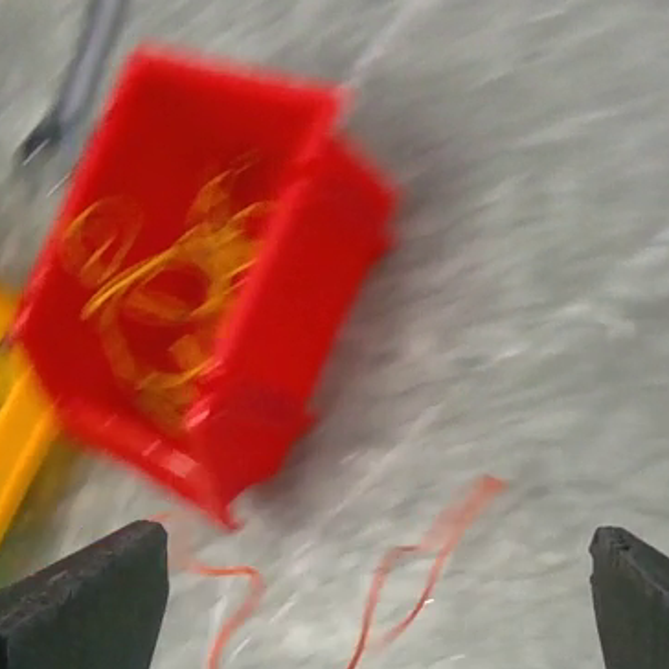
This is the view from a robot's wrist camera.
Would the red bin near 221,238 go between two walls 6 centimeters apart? No.
